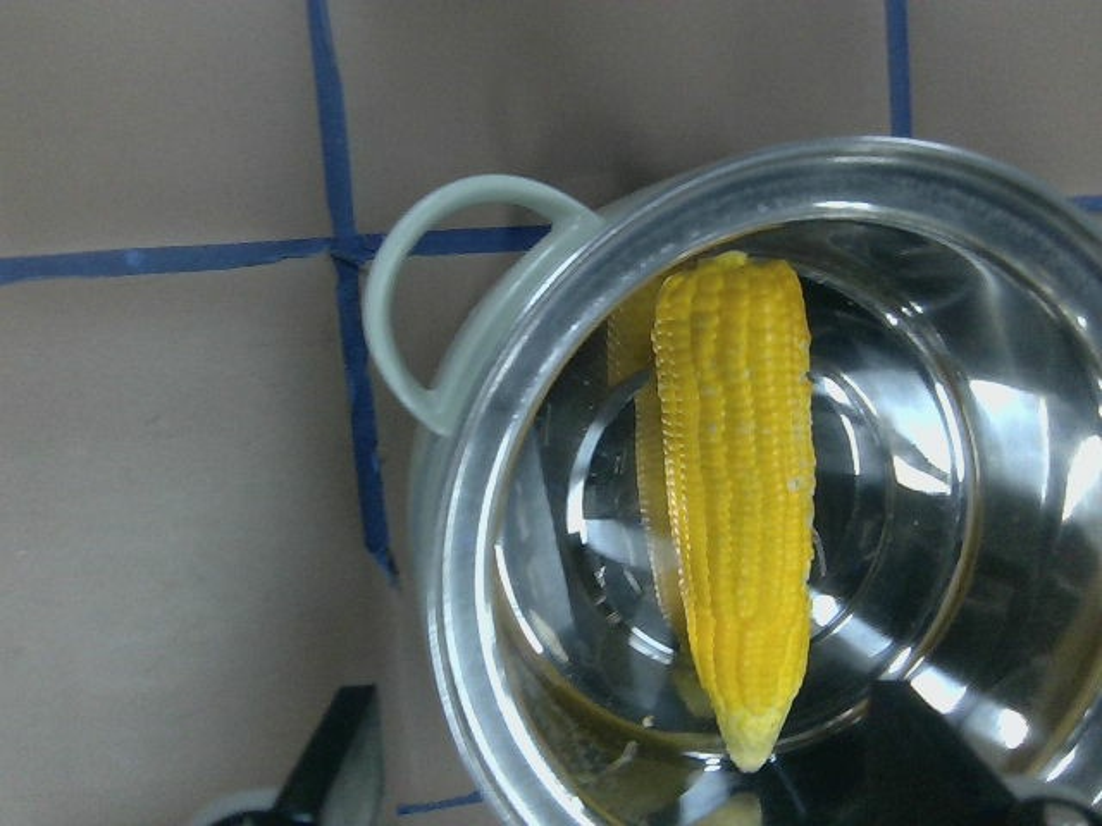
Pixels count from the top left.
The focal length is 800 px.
**Question:** Can you estimate how long the corn near (732, 339) is, in centimeters?
**Answer:** 16.9

**Question:** From where this photo was taken, how far away is the corn near (732, 339), in centimeters?
**Answer:** 23.7

**Question:** Give your best guess for how wide the corn near (732, 339) is. (in centimeters)
**Answer:** 4.3

